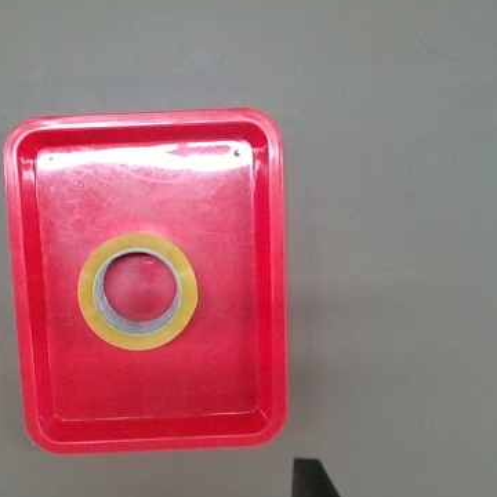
Input: Tell me the distance between the camera and the plain red tray seen at column 192, row 178. Measure in inches. Tell me briefly.
Output: About 21.2 inches.
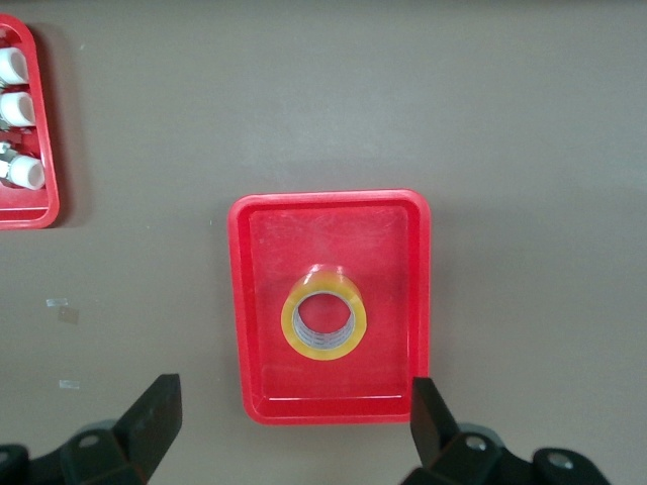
Input: Tell me the distance between the camera and the plain red tray seen at column 371, row 232. Measure in inches. Tell me briefly.
Output: About 21.3 inches.
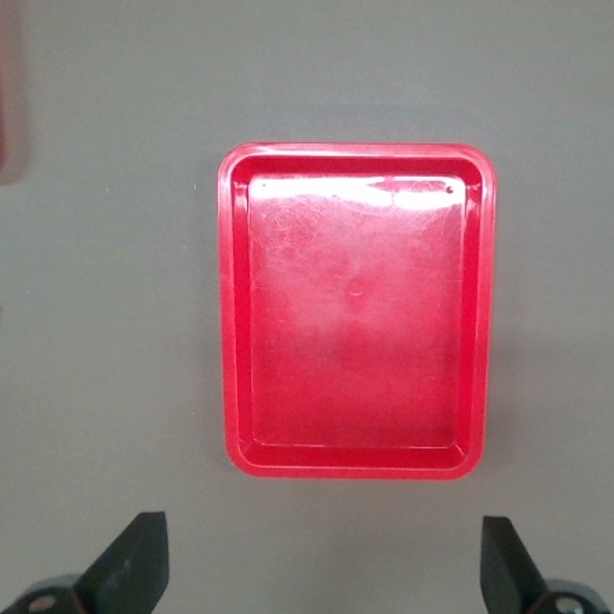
Input: Tell me the distance between the camera and the plain red tray seen at column 356, row 247. Measure in inches. Tell me briefly.
Output: About 21.4 inches.
